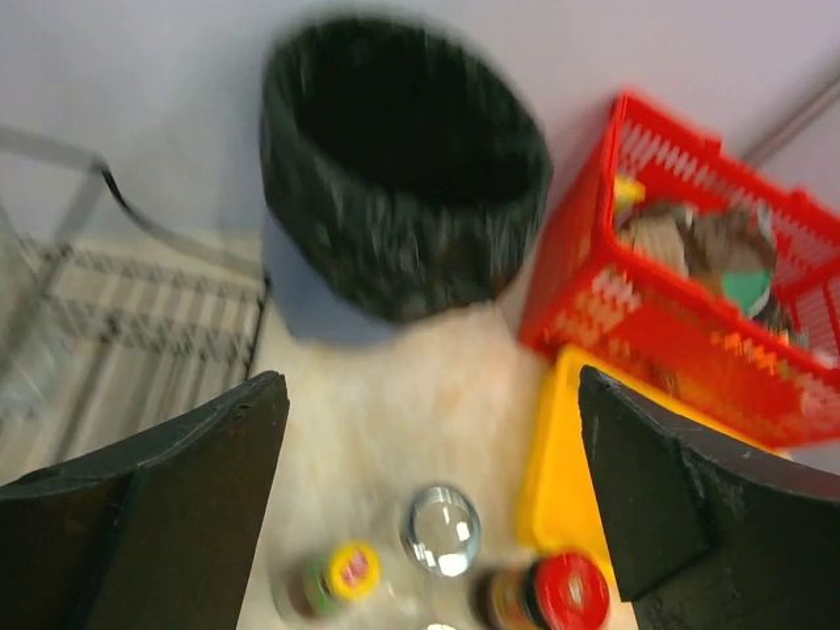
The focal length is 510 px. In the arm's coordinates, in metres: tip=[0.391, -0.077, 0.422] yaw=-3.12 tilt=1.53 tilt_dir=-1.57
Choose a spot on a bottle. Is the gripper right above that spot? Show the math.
Bottle: at (561, 593)
Where the gripper would land: (277, 594)
Error right in the image: about 0.206 m
Error up in the image: about -0.005 m
Image right, in the arm's axes = (cos(yaw), sin(yaw)) = (cos(-3.12), sin(-3.12)) = (-1.000, -0.022)
Image up, in the arm's axes = (-sin(yaw), cos(yaw)) = (0.022, -1.000)
Move = error right * image right + error up * image up = 0.206 * (-1.000, -0.022) + (-0.005) * (0.022, -1.000) = (-0.206, 0.000) m
New position = tip + move = (0.391, -0.077) + (-0.206, 0.000) = (0.185, -0.077) m
Distance to move = sqrt((-0.206)^2 + 0.000^2) = 0.206 m
Lined up (within 0.02 m)? 0.206 >= 0.02, so no
